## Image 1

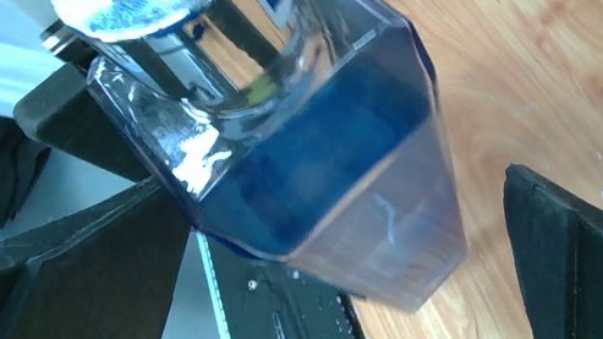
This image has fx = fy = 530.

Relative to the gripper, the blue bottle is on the left.
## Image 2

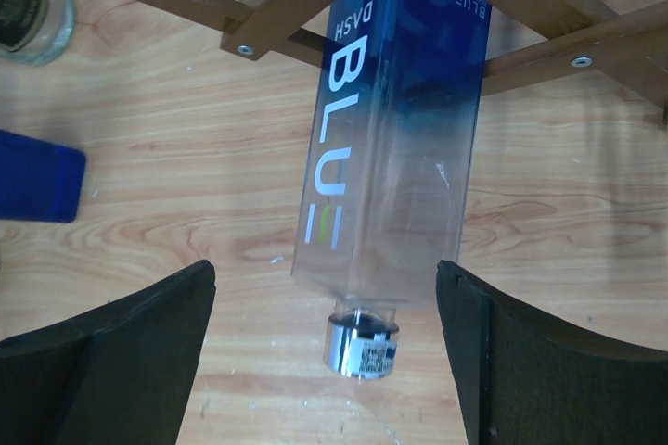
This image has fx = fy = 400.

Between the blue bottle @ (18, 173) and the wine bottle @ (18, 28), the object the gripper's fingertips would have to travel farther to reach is the wine bottle.
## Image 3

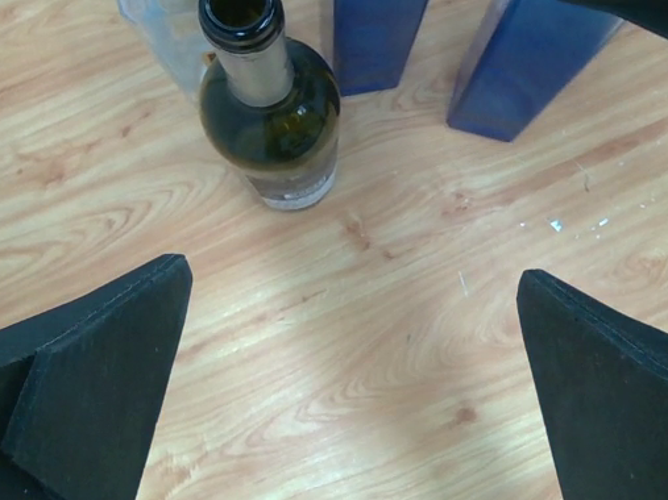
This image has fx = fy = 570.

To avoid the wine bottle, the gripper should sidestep right.
